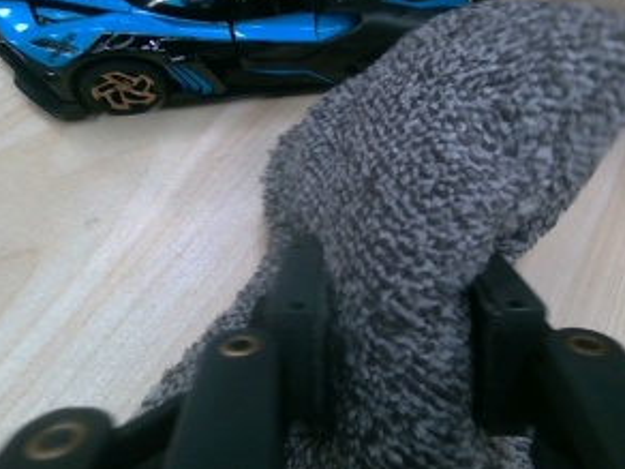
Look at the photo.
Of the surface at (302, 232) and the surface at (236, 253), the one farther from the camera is the surface at (236, 253).
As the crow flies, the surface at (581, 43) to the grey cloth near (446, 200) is 1.4 inches.
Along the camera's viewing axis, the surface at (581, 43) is 3.0 inches out.
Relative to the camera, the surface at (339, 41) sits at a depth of 5.5 inches.
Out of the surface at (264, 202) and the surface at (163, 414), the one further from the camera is the surface at (264, 202).
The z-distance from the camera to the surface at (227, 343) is 2.8 inches.
